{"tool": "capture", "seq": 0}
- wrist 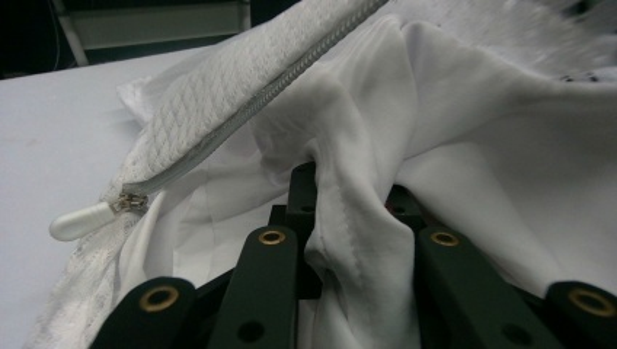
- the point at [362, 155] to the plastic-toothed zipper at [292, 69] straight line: 0.032 m
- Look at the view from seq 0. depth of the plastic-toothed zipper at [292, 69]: 0.091 m
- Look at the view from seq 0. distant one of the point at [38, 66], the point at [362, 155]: the point at [38, 66]
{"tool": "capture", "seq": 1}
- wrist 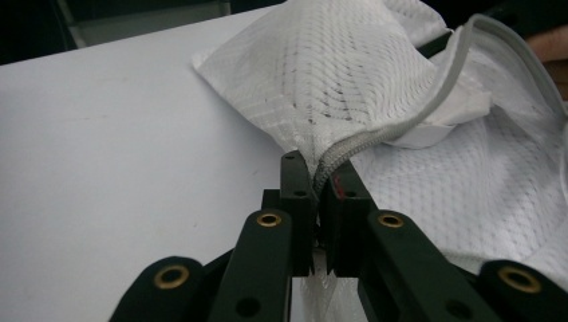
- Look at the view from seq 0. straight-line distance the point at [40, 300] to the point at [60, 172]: 0.098 m
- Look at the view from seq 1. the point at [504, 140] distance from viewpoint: 0.197 m
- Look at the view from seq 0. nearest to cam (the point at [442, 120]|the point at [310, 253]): the point at [310, 253]
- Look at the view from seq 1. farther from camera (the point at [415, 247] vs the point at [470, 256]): the point at [470, 256]
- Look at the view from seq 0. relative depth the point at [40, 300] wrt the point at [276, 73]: 0.060 m
